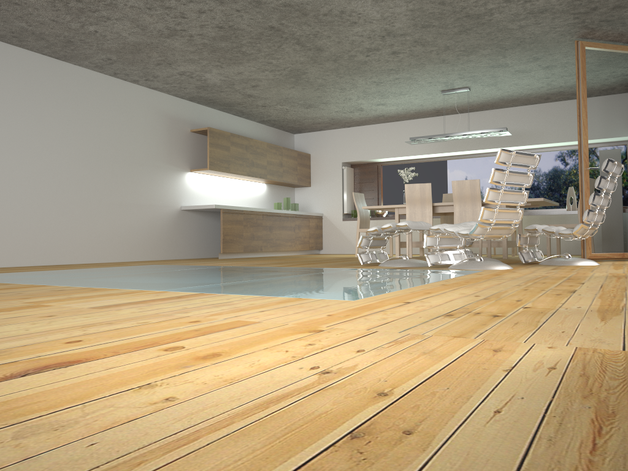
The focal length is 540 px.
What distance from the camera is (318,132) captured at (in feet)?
35.7

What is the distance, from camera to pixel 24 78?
613 centimetres

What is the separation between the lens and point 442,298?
2.31 m

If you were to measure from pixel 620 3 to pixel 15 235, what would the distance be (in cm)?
661

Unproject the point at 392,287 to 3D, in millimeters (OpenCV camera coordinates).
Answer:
(417, 361, 2878)

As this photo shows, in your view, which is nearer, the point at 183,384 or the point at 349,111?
the point at 183,384

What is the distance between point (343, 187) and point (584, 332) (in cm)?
926

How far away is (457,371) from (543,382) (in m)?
0.15

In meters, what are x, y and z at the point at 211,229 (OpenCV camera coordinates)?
(-1.66, 0.17, 8.84)

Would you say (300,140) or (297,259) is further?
(300,140)

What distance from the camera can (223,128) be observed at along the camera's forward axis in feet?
30.1

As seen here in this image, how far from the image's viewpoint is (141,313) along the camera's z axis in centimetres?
190

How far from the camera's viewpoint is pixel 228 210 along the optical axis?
8210 millimetres

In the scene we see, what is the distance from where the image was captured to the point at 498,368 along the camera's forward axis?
1038mm

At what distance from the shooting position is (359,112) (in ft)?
30.6

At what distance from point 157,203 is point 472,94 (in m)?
4.96

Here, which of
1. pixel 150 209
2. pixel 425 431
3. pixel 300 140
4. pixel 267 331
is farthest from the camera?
pixel 300 140

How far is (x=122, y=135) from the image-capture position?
24.0 ft

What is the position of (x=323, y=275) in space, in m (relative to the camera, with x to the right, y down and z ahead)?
(0.07, 0.41, 3.99)

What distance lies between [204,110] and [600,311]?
7.72m

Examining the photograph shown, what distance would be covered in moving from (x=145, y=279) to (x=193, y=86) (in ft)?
15.3

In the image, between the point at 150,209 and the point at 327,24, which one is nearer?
the point at 327,24

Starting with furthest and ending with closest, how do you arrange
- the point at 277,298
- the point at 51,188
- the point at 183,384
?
1. the point at 51,188
2. the point at 277,298
3. the point at 183,384
